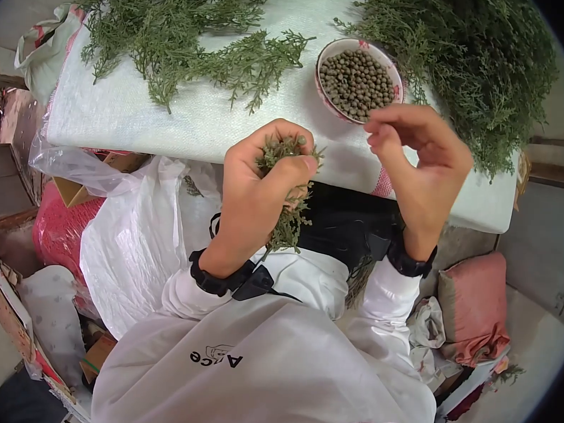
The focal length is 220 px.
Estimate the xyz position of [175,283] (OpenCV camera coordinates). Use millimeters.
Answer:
(-151, 104, 276)

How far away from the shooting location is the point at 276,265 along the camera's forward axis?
1.316 feet

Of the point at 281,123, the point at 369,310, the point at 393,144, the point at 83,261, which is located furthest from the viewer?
the point at 83,261

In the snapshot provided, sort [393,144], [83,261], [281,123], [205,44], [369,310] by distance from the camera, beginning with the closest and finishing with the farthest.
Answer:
[393,144]
[281,123]
[205,44]
[369,310]
[83,261]

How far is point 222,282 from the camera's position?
0.239m

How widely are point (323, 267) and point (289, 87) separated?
0.339m

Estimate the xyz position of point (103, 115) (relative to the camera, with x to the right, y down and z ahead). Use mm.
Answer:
(-260, -143, 219)

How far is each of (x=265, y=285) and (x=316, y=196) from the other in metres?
0.386

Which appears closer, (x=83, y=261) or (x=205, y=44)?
(x=205, y=44)

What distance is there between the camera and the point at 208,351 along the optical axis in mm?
202

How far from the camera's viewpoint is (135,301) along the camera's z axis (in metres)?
0.409

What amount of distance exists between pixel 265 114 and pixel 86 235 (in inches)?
20.80

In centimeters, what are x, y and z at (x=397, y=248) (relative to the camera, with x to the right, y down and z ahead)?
(13.7, 4.3, 23.1)

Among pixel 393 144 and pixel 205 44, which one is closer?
pixel 393 144

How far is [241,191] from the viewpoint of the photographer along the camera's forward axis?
0.172 metres

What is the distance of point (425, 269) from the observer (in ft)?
0.678

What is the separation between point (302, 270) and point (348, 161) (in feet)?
0.738

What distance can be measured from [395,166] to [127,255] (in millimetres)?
551

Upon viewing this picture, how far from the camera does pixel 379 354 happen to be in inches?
9.63

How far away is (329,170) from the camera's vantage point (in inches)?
11.04

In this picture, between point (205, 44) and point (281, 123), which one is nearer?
point (281, 123)

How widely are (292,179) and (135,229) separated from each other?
1.500 ft

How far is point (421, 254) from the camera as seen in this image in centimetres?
20.3
